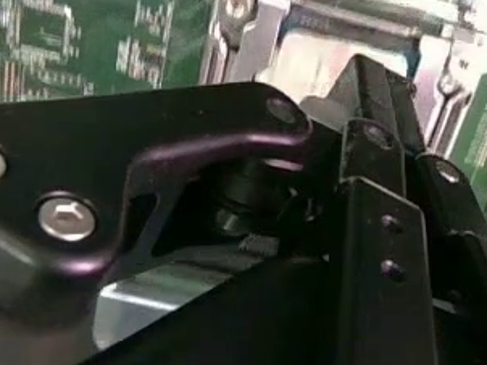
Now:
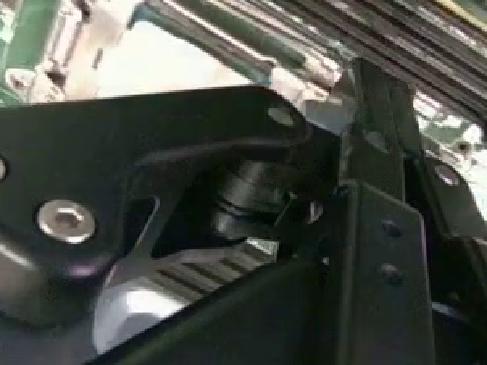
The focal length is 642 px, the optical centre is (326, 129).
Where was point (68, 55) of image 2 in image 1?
hidden
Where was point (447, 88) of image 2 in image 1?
out of view
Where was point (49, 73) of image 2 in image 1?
hidden
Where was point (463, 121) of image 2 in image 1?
out of view
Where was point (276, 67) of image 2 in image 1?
[422, 37]
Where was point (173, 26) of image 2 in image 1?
[318, 28]
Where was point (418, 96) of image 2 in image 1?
out of view
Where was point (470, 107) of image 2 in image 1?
out of view
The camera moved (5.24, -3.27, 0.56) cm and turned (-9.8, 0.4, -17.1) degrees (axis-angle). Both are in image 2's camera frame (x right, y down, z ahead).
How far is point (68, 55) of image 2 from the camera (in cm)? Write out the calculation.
Same point in image 1: hidden, so can't triangulate
Estimated depth ≈ 19.0 cm
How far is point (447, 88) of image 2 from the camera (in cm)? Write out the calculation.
Same point in image 1: out of view, so can't triangulate
Estimated depth ≈ 17.7 cm
